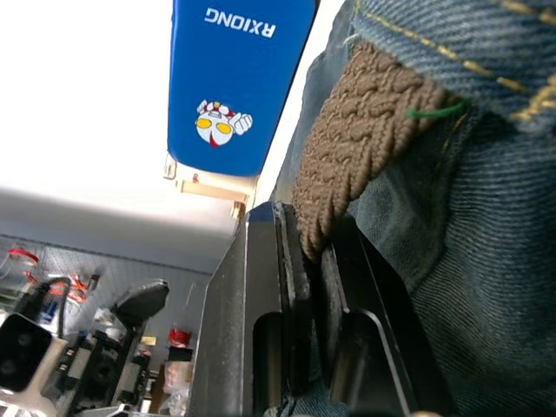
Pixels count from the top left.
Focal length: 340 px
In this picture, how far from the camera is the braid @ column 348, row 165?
Around 6.3 centimetres.
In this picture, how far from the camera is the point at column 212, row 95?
Around 61.4 centimetres.
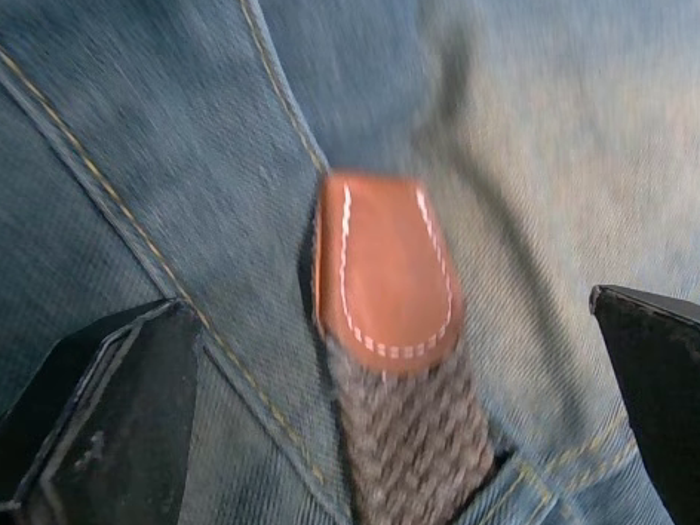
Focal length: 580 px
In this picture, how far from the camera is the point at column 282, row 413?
Around 10.5 centimetres.
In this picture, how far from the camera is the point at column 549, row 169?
Around 15.1 centimetres.
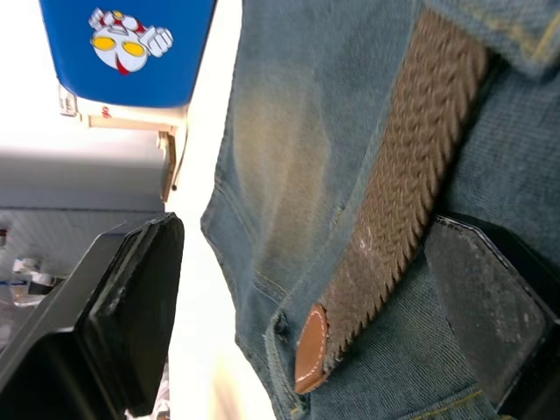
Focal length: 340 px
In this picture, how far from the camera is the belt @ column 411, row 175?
Around 9.4 centimetres.
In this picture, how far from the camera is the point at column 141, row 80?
Around 58.0 centimetres.
